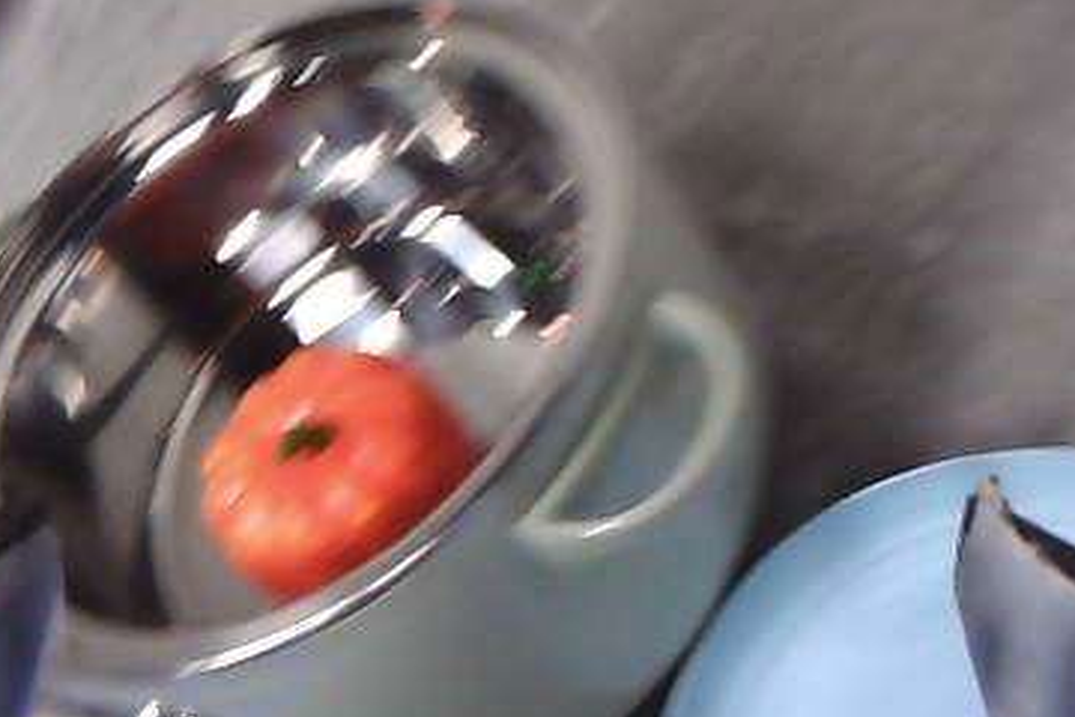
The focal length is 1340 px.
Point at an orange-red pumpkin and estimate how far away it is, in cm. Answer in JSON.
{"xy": [332, 464], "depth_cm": 38.3}
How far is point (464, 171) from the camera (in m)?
0.468
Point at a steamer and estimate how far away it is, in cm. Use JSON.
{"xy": [401, 548], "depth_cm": 31.4}
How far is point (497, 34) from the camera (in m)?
0.412
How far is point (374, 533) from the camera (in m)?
0.371
